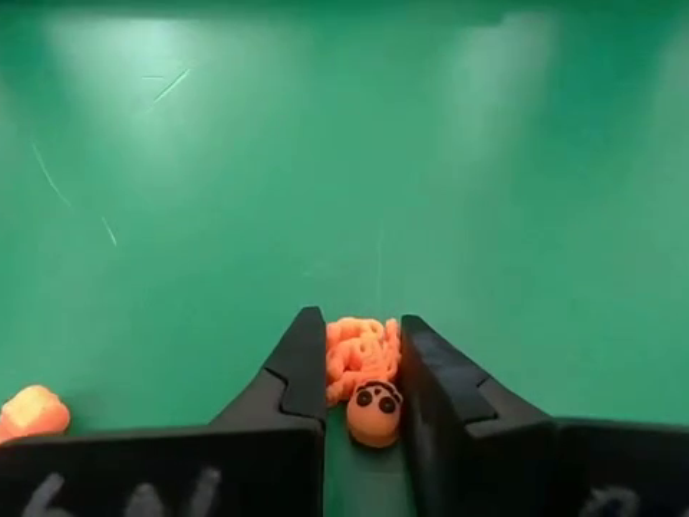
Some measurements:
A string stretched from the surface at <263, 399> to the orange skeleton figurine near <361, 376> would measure 3.4 centimetres.
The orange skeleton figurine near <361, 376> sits 9.7 centimetres from the camera.
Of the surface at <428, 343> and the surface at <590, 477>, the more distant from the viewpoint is the surface at <428, 343>.
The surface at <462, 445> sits 6.3 centimetres from the camera.
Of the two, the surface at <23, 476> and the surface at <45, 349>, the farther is the surface at <45, 349>.
